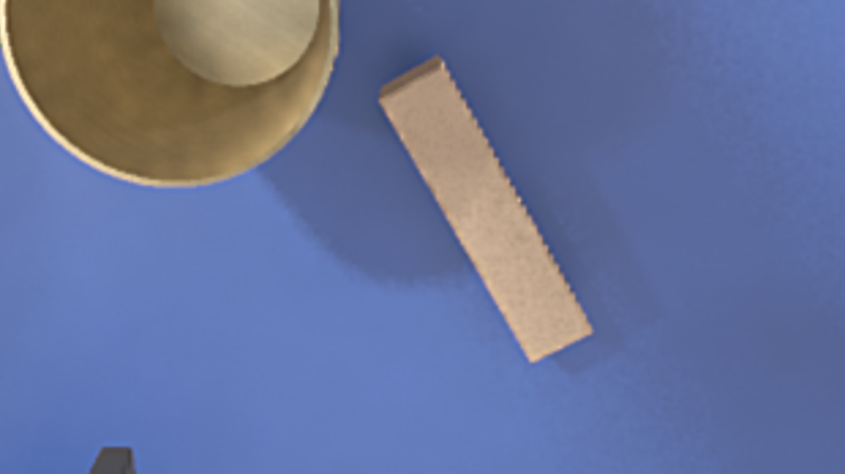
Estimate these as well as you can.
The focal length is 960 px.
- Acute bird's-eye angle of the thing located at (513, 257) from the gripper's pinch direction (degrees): 59
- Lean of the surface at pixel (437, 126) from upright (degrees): 90
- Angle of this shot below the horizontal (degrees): 74
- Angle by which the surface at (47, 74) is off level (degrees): 88
